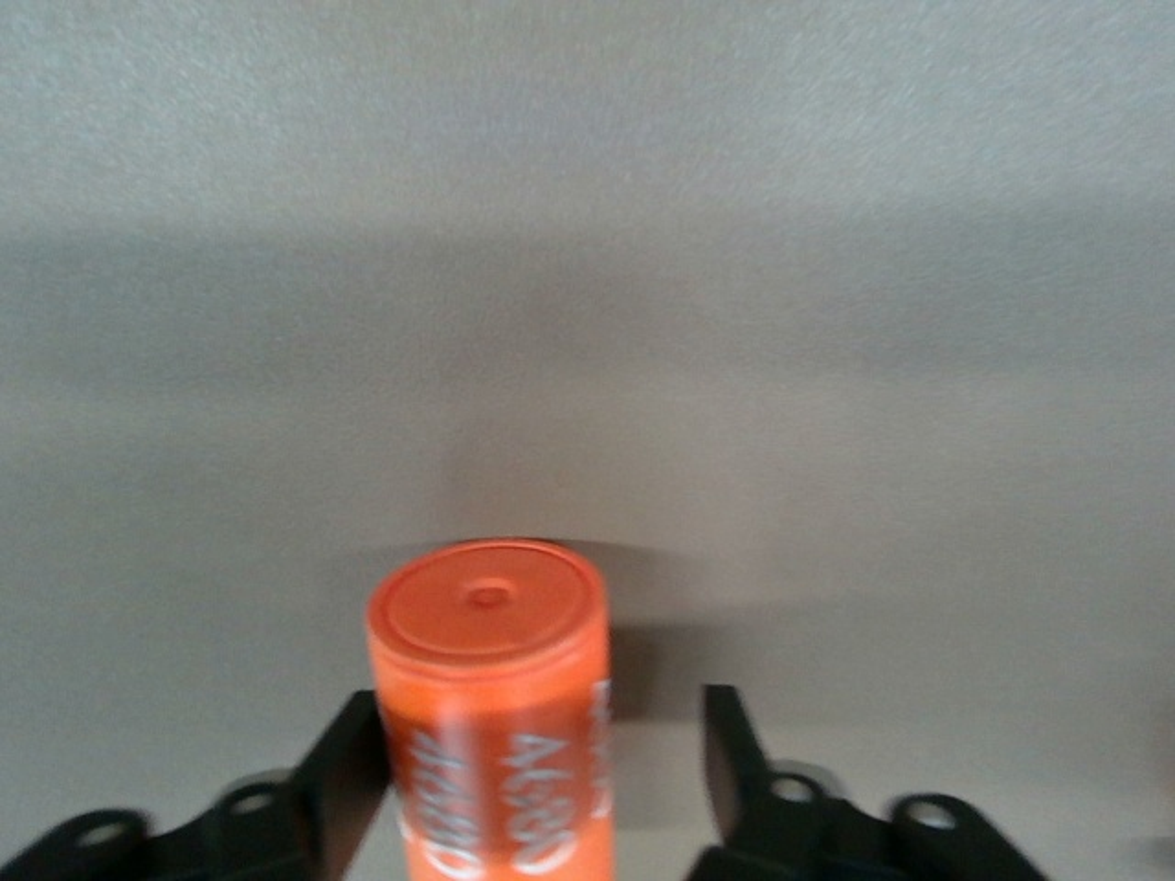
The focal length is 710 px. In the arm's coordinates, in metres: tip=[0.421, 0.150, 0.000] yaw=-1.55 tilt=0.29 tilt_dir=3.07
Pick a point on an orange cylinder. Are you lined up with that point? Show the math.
Orange cylinder: pixel (492, 705)
Spot straight below the gripper: (551, 696)
Offset right in the image: about -0.003 m
Offset up in the image: about 0.038 m
Image right, in the arm's axes = (cos(yaw), sin(yaw)) = (cos(-1.55), sin(-1.55)) = (0.021, -1.000)
Image up, in the arm's axes = (-sin(yaw), cos(yaw)) = (1.000, 0.021)
Move = offset right * image right + offset up * image up = -0.003 * (0.021, -1.000) + 0.038 * (1.000, 0.021) = (0.038, 0.004) m
Target = tip + move = (0.421, 0.150) + (0.038, 0.004) = (0.459, 0.154) m
Distance to move = sqrt(0.038^2 + 0.004^2) = 0.038 m
Lined up (within 0.02 m)? 0.038 >= 0.02, so no
